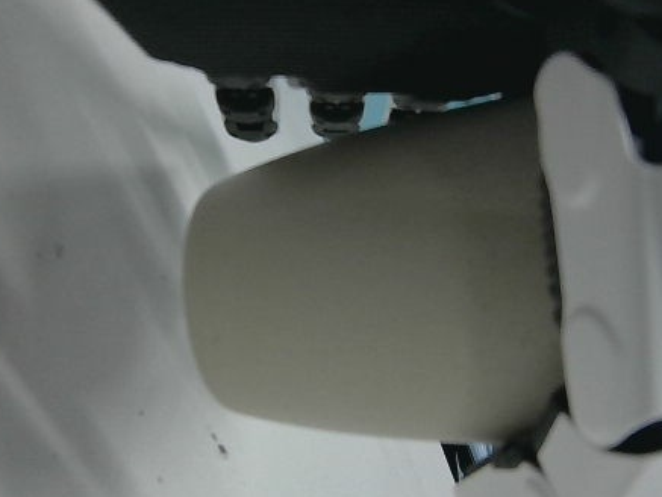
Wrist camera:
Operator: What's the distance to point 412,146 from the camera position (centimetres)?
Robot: Roughly 11.5 cm.
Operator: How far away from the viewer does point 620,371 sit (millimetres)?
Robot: It's 76 mm away.
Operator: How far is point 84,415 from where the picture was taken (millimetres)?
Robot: 164 mm or so.
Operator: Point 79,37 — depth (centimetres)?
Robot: 20.9 cm from the camera.
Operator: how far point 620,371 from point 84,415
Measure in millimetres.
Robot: Best guess: 128 mm.
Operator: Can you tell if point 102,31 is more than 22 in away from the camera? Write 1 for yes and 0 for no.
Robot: 0
